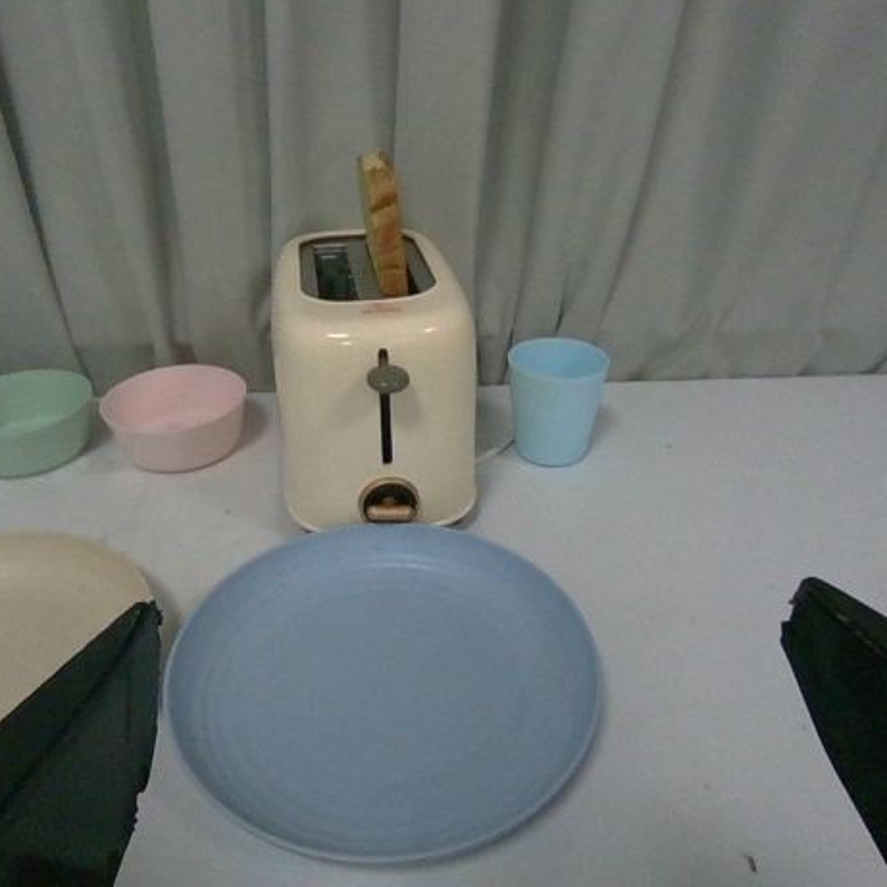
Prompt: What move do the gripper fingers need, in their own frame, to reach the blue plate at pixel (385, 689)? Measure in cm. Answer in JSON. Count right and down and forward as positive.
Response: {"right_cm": -0.6, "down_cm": 25.6, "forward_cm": 21.3}

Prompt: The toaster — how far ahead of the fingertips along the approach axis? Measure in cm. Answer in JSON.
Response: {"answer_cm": 32.4}

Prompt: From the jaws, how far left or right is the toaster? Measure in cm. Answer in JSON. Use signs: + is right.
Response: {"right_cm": -1.1}

